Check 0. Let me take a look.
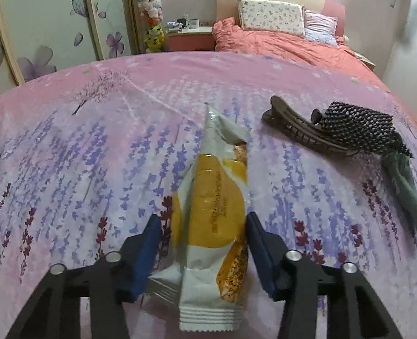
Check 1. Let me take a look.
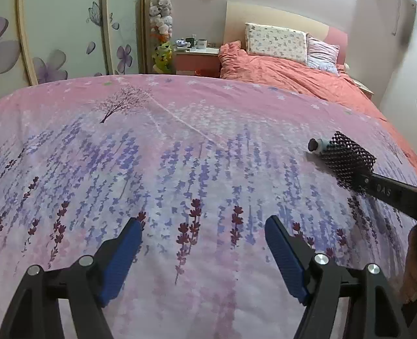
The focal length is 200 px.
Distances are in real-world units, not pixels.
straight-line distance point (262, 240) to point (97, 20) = 157 cm
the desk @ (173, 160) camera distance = 22 cm
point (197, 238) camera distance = 15 cm
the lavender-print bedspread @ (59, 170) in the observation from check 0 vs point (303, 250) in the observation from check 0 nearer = point (303, 250) in the observation from check 0
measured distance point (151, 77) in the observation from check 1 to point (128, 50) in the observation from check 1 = 161 cm
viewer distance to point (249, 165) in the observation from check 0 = 16 cm
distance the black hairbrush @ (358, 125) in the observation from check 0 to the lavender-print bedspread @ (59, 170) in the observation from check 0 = 30 cm
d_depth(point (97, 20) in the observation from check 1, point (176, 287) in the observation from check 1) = 81 cm
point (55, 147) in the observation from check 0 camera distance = 18 cm
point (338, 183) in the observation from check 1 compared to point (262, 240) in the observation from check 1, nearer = point (262, 240) in the observation from check 1
